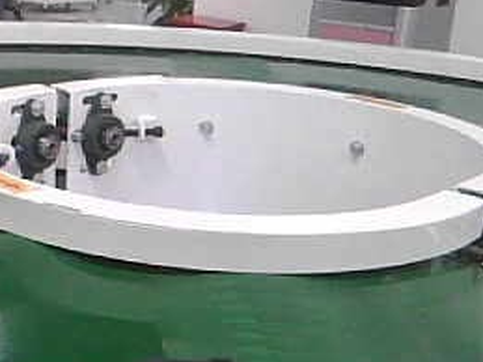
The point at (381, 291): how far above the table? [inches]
Its height is 0.0 inches.

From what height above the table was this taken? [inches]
The camera is at 9.7 inches.

